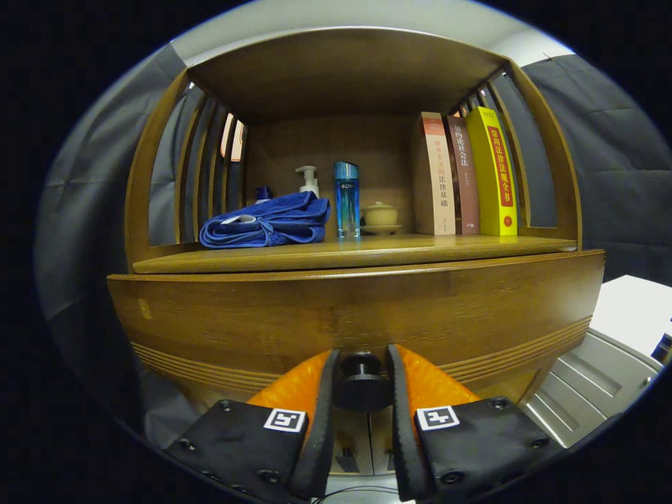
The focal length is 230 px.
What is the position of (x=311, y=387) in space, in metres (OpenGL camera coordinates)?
(-0.015, -0.079, -0.099)

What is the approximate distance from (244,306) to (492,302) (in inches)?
7.77

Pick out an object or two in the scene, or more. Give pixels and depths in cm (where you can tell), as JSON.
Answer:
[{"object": "white pump bottle", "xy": [308, 181], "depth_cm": 51.0}, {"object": "folded blue towel", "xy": [267, 222], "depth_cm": 29.1}, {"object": "blue bottle", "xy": [346, 200], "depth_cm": 48.6}, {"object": "round black knob", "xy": [362, 381]}, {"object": "saucer", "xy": [380, 229], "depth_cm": 46.3}, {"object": "countertop", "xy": [355, 252]}]

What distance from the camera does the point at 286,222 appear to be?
29.2 centimetres

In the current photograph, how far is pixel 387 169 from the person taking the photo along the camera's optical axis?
1.738 ft

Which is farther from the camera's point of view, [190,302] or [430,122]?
[430,122]

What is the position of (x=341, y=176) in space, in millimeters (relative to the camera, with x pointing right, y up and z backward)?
(10, 185, -469)

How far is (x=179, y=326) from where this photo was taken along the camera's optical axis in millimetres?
167

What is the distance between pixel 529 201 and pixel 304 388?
399 mm

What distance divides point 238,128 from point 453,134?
511 millimetres

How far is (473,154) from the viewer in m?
0.334

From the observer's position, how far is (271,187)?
54.9 cm

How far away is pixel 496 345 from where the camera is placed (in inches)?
5.88

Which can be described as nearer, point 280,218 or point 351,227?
point 280,218

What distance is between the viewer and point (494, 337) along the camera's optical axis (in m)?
0.150

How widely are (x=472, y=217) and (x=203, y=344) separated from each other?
1.457 feet

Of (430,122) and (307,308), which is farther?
(430,122)

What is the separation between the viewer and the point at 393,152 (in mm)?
523
